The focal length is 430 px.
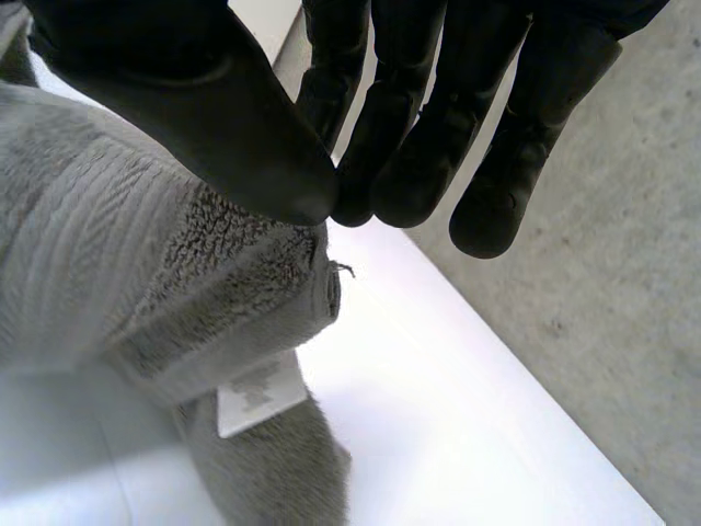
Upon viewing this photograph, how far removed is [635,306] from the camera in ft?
1.766

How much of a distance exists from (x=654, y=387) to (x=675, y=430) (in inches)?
2.06

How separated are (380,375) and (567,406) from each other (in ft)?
1.060

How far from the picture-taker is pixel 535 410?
0.553 metres

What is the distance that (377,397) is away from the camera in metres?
0.417

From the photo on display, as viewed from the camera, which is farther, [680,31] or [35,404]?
[680,31]

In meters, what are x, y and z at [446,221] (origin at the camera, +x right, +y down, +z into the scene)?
(0.163, -0.061, 0.707)

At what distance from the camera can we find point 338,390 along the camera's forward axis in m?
0.396

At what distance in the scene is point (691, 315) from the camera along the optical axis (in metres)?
0.502

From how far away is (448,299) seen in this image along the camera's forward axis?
655mm

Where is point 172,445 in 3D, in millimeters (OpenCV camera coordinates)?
(-110, 118, 271)

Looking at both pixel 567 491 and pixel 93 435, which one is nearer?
pixel 93 435

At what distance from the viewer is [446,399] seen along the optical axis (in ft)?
1.546

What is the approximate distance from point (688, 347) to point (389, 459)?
399 mm

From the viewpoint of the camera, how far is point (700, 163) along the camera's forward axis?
491 millimetres

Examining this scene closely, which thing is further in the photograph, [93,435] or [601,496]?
[601,496]

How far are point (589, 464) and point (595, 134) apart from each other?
420mm

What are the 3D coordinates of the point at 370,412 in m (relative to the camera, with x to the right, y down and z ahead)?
(0.022, 0.141, 0.396)

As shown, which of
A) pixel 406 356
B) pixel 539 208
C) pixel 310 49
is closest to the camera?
pixel 406 356

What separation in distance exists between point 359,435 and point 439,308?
0.289 metres

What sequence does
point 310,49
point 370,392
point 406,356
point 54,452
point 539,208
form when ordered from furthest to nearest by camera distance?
point 310,49 > point 539,208 > point 406,356 > point 370,392 > point 54,452

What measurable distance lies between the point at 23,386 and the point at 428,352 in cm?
39.8

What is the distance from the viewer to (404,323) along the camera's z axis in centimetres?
54.0
